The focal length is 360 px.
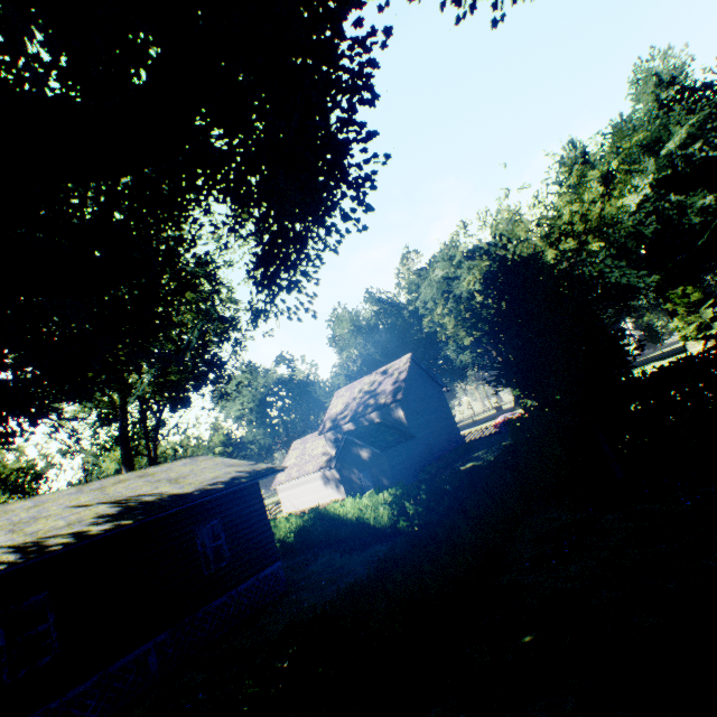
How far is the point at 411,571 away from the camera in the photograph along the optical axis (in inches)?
274

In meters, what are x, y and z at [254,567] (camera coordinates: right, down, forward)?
(-3.98, 8.03, 13.78)

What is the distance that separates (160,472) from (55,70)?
14.5 metres

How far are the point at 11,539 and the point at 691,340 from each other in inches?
2798

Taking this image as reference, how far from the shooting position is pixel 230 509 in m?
14.0

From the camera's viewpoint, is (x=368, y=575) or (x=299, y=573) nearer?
(x=368, y=575)

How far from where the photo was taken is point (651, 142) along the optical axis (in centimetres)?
4891

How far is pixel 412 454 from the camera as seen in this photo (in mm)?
31094

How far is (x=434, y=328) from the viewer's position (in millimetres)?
75125

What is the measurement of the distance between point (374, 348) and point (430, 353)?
13436mm

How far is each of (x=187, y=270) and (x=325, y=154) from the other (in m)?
8.38

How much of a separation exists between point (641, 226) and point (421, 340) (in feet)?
139

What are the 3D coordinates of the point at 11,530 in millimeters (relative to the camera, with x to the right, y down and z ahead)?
(-10140, 5029, 10484)

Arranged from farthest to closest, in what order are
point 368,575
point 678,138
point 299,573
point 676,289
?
1. point 676,289
2. point 678,138
3. point 299,573
4. point 368,575

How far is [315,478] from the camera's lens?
1550 inches

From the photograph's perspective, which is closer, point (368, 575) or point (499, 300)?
point (368, 575)

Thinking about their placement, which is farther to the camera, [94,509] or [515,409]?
[515,409]

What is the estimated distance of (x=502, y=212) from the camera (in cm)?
3078

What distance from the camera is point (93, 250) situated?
35.9 ft

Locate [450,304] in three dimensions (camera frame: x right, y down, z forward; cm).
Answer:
(1793, -1054, 6956)

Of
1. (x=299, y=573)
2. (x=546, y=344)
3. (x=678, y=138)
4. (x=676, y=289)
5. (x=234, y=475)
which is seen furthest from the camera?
(x=676, y=289)

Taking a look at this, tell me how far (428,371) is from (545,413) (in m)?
26.1

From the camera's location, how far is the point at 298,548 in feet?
67.7
